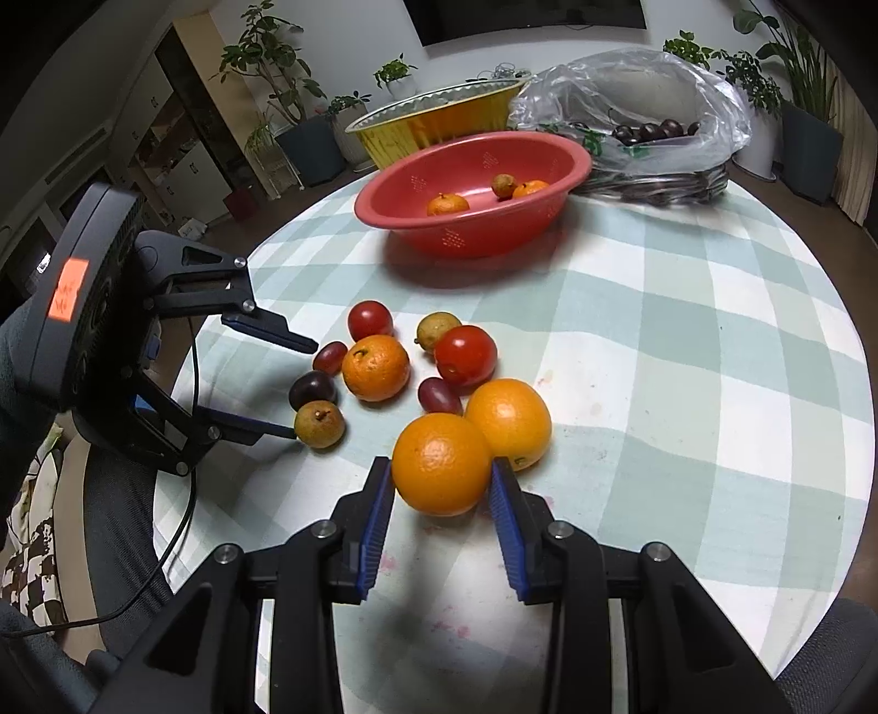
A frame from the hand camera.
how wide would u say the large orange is 3.5 centimeters.
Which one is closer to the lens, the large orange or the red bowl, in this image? The large orange.
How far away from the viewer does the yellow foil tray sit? 27.8 centimeters.
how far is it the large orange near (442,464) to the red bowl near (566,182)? 18.8 centimeters.
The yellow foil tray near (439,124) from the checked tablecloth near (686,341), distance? 30.9 centimeters.
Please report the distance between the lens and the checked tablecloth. 15.6 centimeters.
